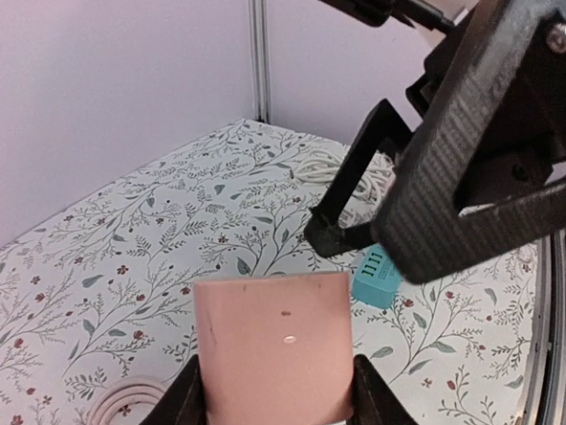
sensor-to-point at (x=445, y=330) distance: 31 centimeters
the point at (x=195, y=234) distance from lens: 44 centimeters
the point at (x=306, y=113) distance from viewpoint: 78 centimeters
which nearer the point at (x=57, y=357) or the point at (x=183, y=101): the point at (x=57, y=357)
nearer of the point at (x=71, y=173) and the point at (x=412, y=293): the point at (x=412, y=293)
